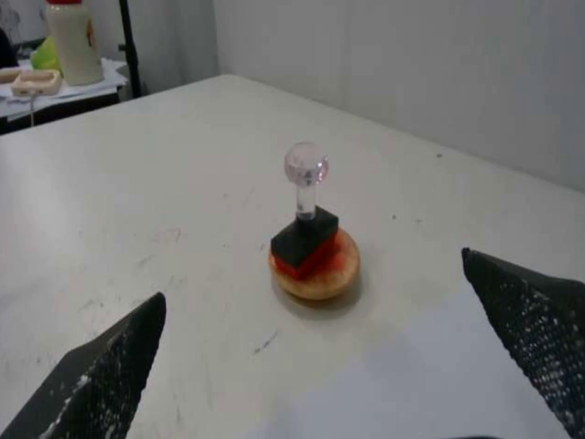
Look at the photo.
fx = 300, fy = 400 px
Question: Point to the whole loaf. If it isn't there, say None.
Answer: None

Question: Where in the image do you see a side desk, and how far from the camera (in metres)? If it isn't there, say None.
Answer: (63, 94), 0.71 m

